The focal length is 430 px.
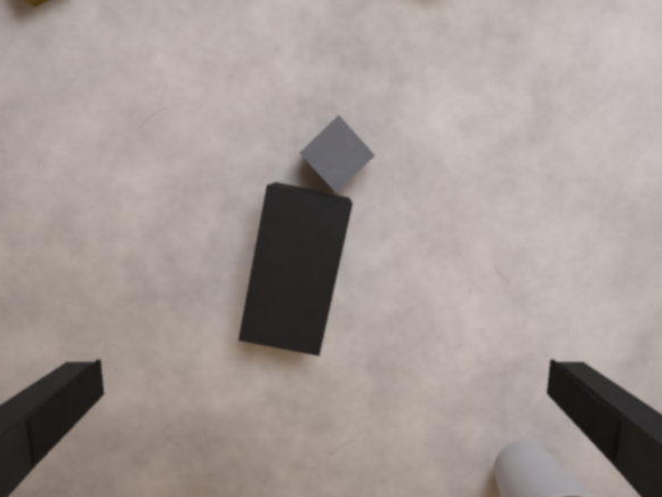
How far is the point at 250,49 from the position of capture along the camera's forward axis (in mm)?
331

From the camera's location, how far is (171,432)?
0.393 metres

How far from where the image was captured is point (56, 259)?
0.362 m

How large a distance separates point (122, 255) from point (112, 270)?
0.62 inches

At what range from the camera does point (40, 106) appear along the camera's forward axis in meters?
0.339

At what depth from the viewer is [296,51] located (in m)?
0.331

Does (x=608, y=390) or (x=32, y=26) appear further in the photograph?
(x=32, y=26)

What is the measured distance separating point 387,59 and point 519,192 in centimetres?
15.1

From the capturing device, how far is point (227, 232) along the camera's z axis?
14.11 inches

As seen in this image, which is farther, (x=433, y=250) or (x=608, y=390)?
(x=433, y=250)

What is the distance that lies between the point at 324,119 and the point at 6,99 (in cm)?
24.7

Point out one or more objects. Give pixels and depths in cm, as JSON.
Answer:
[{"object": "box", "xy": [295, 267], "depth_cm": 30.9}, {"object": "cube", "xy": [337, 153], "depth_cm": 30.9}]

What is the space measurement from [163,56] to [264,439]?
1.088 ft

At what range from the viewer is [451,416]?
0.391 metres

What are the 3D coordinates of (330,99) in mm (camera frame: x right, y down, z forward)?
(0, -117, 338)

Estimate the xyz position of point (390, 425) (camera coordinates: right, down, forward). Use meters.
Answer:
(0.054, 0.159, 0.393)

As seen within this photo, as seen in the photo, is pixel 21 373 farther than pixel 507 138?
Yes

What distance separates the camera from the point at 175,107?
33.9cm
